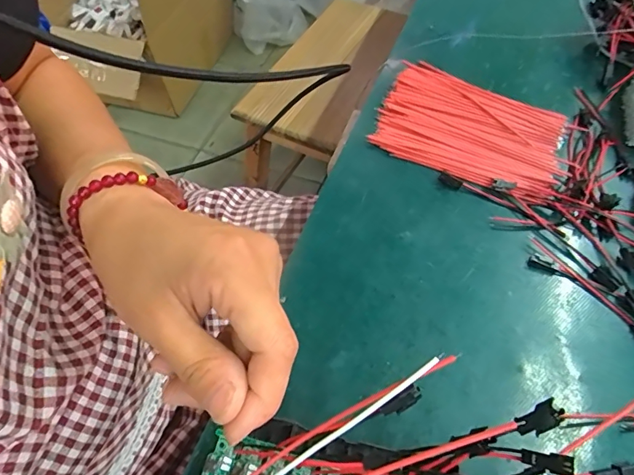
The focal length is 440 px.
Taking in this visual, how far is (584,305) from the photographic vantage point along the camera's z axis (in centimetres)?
30.0

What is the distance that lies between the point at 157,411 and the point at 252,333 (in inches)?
9.24

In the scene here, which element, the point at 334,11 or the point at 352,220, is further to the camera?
the point at 334,11

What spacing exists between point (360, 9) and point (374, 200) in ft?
2.224

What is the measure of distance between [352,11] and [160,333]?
2.880 ft

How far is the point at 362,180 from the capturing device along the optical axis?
35.2cm

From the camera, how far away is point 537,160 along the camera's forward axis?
0.352 metres

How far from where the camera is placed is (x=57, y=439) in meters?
0.286

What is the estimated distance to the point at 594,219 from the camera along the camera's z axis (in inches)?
12.67

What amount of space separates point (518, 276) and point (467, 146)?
0.116 meters

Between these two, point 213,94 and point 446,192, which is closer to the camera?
point 446,192

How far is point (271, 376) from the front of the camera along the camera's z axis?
0.166 metres

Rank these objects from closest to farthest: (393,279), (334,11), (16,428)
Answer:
(16,428)
(393,279)
(334,11)

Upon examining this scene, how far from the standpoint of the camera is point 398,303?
30.1cm

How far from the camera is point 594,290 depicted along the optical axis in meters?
0.303

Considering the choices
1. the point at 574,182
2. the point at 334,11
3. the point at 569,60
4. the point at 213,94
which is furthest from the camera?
the point at 213,94

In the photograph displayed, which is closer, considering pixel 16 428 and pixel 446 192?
pixel 16 428

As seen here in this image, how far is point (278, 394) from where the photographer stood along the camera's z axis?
168 millimetres

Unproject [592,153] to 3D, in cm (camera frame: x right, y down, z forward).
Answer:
(22.2, -6.8, 35.9)

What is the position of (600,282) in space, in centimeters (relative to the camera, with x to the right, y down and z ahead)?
(19.3, 3.1, 30.4)

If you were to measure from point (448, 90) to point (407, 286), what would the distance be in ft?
0.610

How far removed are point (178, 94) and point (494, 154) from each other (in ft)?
4.060

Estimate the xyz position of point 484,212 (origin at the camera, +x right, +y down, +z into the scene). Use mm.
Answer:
(127, -19, 337)
